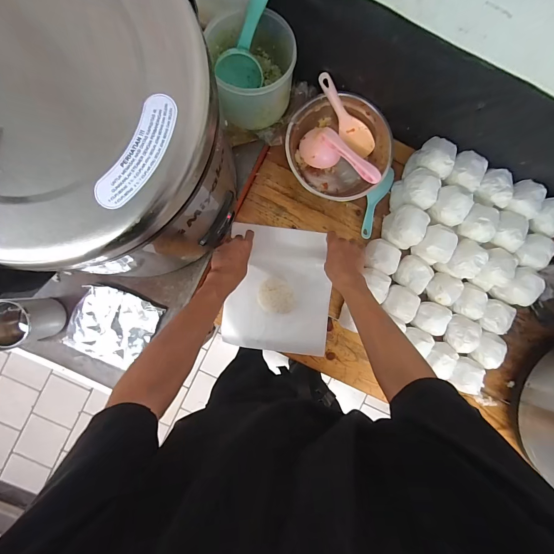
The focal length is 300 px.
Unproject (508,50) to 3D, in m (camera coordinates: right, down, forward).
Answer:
(0.342, -0.335, 0.448)

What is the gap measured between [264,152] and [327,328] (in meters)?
0.446

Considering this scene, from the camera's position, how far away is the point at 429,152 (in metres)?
0.648

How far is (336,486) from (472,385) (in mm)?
516

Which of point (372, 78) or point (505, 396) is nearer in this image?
point (372, 78)

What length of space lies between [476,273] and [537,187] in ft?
0.727

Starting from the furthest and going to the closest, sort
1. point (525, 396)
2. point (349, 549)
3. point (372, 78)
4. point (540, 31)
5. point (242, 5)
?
1. point (525, 396)
2. point (372, 78)
3. point (242, 5)
4. point (540, 31)
5. point (349, 549)

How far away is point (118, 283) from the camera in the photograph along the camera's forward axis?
25.00 inches

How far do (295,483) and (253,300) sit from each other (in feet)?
1.358

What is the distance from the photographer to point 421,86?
0.586m

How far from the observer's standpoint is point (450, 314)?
69.6 centimetres

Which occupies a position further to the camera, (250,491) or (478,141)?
(478,141)

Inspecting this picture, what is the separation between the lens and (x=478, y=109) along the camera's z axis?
22.07 inches

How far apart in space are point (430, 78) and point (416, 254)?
347 millimetres

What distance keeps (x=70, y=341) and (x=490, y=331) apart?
94.6 centimetres

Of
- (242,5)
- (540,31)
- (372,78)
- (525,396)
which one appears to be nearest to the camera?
(540,31)

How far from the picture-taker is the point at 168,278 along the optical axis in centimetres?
64.5

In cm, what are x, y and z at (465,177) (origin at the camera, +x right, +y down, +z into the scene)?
(41.3, -21.8, 65.5)

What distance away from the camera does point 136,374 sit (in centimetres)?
37.7

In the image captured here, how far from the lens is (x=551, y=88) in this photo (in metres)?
0.464

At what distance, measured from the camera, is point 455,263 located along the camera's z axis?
66.2 centimetres

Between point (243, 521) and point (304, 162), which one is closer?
point (243, 521)

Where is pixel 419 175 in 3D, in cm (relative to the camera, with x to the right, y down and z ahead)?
(30.8, -22.0, 64.8)
